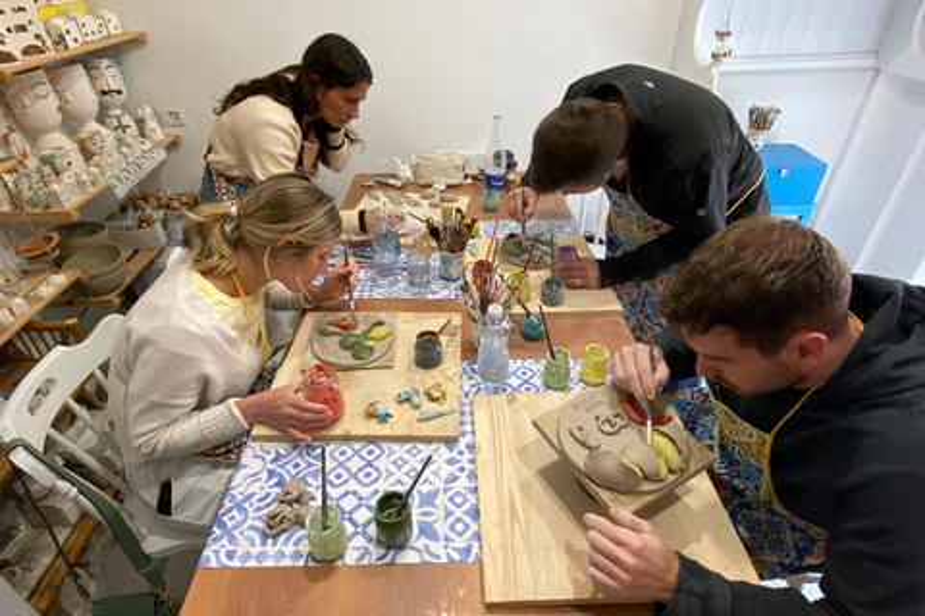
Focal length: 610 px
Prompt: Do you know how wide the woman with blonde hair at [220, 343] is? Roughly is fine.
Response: About 0.4 m.

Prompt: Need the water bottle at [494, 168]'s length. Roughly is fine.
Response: I'd put the water bottle at [494, 168] at 0.3 m.

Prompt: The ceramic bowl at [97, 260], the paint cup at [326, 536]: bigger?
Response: The ceramic bowl is the larger one.

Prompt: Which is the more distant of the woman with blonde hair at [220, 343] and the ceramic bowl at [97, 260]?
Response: The more distant is the ceramic bowl.

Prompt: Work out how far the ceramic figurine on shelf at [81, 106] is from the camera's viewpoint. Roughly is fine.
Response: Its depth is about 2.0 m.

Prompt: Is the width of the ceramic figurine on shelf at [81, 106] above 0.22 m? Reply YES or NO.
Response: NO

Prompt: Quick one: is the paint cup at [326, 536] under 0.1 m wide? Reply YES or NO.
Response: YES

